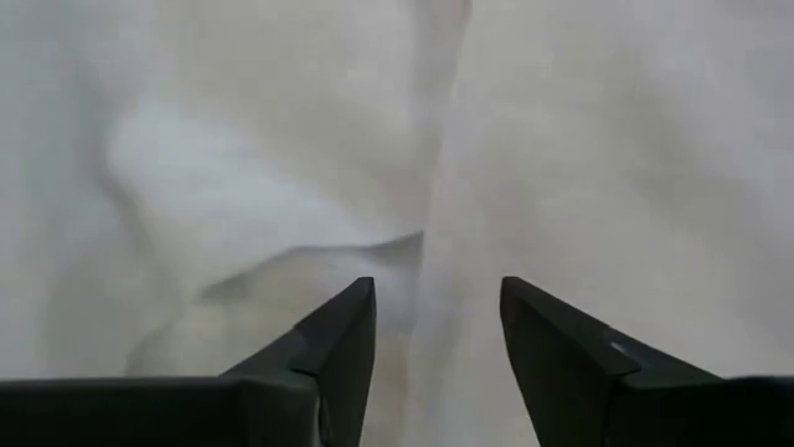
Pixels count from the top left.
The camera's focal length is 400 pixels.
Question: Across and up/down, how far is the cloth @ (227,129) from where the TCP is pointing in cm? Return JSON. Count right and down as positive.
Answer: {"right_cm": -7.1, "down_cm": -3.9}

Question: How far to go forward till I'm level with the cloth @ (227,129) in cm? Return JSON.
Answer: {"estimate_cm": 4.8}

